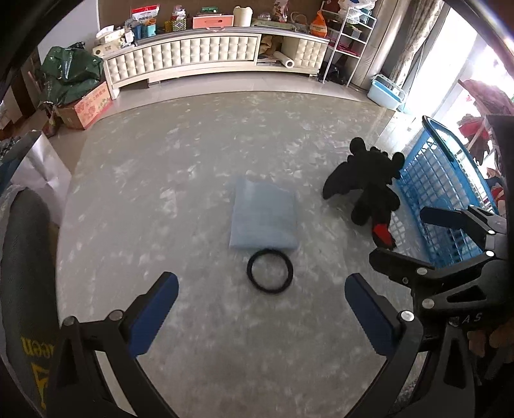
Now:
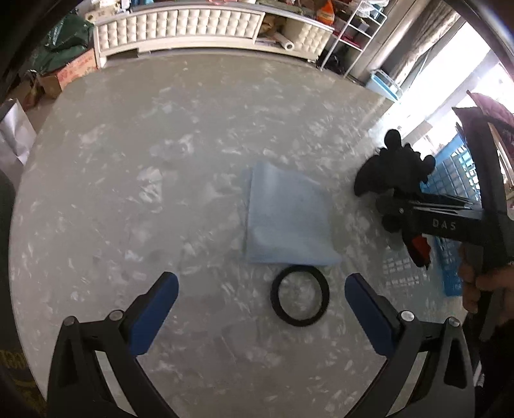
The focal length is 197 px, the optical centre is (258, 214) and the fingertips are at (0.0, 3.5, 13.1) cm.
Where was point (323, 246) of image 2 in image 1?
[288, 235]
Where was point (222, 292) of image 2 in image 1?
[215, 269]
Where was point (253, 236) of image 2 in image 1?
[235, 230]
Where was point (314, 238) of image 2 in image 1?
[281, 229]
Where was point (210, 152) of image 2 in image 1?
[208, 176]
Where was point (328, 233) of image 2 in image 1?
[293, 226]
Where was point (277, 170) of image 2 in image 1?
[254, 185]
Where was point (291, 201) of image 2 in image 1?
[264, 205]
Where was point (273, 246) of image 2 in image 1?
[249, 236]
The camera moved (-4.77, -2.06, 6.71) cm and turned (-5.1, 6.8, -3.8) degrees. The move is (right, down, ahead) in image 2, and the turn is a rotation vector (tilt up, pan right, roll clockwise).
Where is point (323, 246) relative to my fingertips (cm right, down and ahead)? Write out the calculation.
In image 1: (288, 235)
Lens distortion: small
Corrected for the turn = (288, 235) rotated by (5.1, -6.8, 3.8) degrees = (263, 218)
Shift in x = 263 - 323 = -60 px
Pixels from centre = 263 - 258 = 5 px
Depth = (focal length · move right - pixels from centre · move ahead) / shift = (197 · (-4.77) - 5 · 6.71) / (-60) = (-939.69 - 33.55) / (-60) = -973.24 / (-60) = 16.2 cm
Right of the camera ≈ 5.6 cm
Down from the camera ≈ 2.7 cm
Offset = (right, down, depth) - fingertips = (5.6, 2.7, 16.2) - (0.0, 3.5, 13.1) = (5.6, -0.8, 3.1) cm
Would closing now pinch that exact spot? no
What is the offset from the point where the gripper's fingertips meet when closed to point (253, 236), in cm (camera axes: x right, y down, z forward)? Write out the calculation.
In image 1: (235, 230)
Lens distortion: small
Corrected for the turn = (235, 230) rotated by (5.1, -6.8, 3.8) degrees = (211, 210)
Shift in x = 211 - 253 = -42 px
Pixels from centre = 211 - 258 = -47 px
Depth = (focal length · move right - pixels from centre · move ahead) / shift = (197 · (-4.77) - (-47) · 6.71) / (-42) = (-939.69 - (-315.37)) / (-42) = -624.32 / (-42) = 14.9 cm
Right of the camera = (x - centre x) · depth / focal length = (253 - 258) · 14.9 / 197 = -0.4 cm
Down from the camera = (y - centre y) · depth / focal length = (236 - 214) · 14.9 / 197 = 1.7 cm
Offset = (right, down, depth) - fingertips = (-0.4, 1.7, 14.9) - (0.0, 3.5, 13.1) = (-0.4, -1.8, 1.8) cm
Would closing now pinch that exact spot? no
